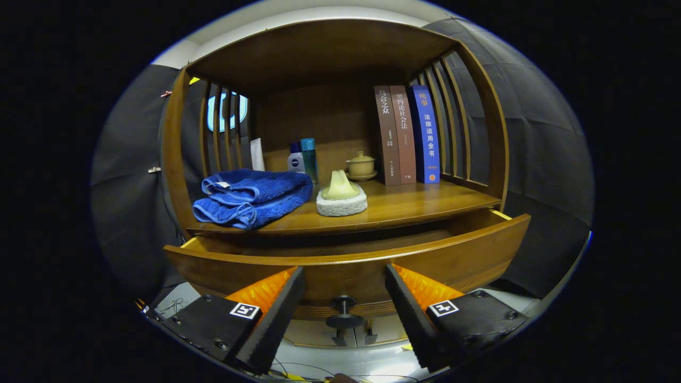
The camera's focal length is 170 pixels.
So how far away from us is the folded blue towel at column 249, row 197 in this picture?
~225mm.
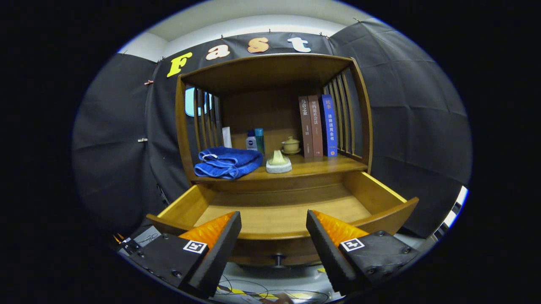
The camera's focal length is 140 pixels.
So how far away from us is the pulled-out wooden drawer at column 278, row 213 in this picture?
~358mm.
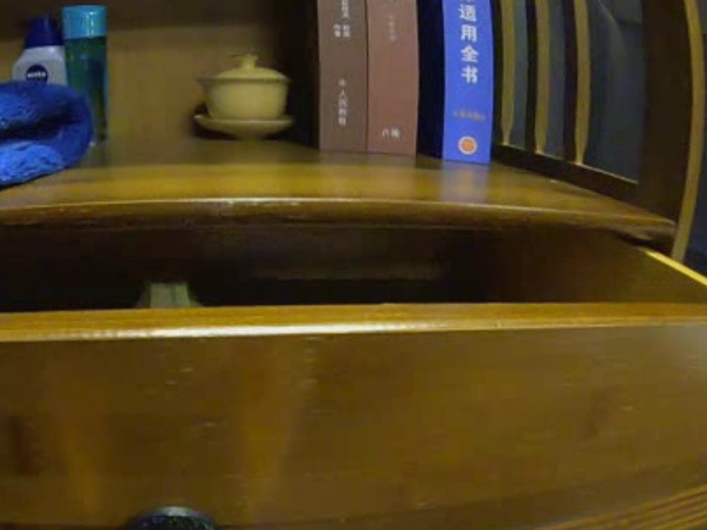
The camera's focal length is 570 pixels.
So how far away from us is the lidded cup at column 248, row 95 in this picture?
~437mm.
